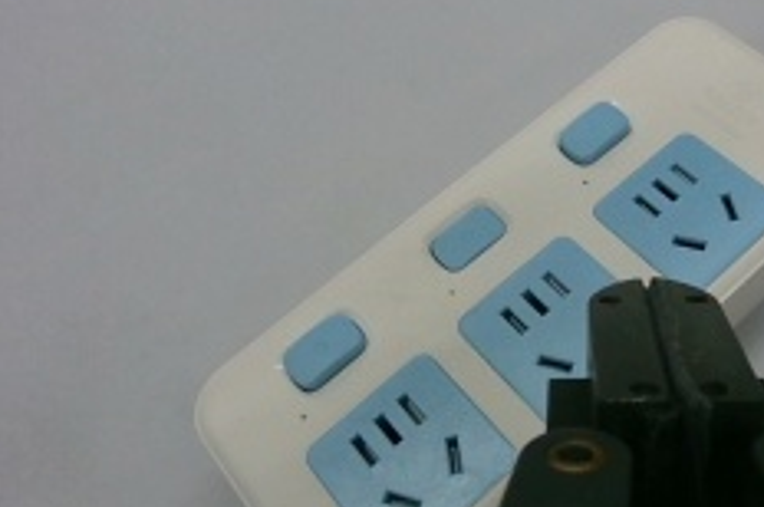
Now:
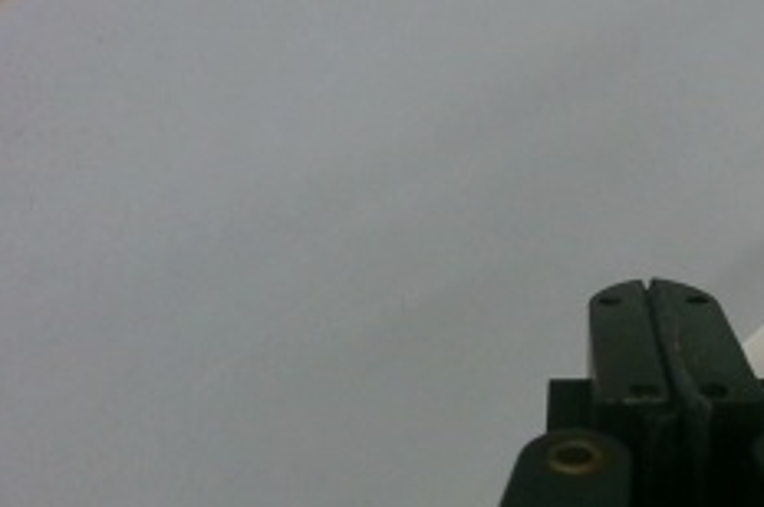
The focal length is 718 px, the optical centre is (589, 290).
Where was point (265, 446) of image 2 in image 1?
[98, 300]
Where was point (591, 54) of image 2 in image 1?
[408, 10]
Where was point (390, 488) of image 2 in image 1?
[205, 325]
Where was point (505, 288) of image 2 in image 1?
[321, 173]
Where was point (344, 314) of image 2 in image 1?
[182, 198]
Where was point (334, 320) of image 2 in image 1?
[173, 203]
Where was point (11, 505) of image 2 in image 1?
out of view
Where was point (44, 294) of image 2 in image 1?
out of view
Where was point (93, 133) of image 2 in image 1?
out of view
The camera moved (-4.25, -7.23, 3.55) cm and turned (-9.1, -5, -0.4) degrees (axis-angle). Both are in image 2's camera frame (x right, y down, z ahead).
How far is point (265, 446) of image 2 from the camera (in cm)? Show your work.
In image 1: (98, 300)
Lens distortion: small
With the camera's turn undone = (98, 300) rotated by (9.1, 5, 0.4) degrees = (181, 185)
Shift in y = 185 - 446 = -261 px
Pixels from centre = 185 - 290 = -105 px
Depth = (focal length × move down - pixels from centre × move ahead) / shift = (718 × (-7.23) - (-105) × 3.55) / (-261) = (-5191.14 - (-372.75)) / (-261) = -4818.39 / (-261) = 18.5 cm
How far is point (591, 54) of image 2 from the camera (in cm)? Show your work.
In image 1: (408, 10)
Lens distortion: small
With the camera's turn undone = (408, 10) rotated by (9.1, 5, 0.4) degrees = (464, -126)
Shift in y = -126 - 54 = -180 px
Pixels from centre = -126 - 290 = -416 px
Depth = (focal length × move down - pixels from centre × move ahead) / shift = (718 × (-7.23) - (-416) × 3.55) / (-180) = (-5191.14 - (-1476.8)) / (-180) = -3714.34 / (-180) = 20.6 cm
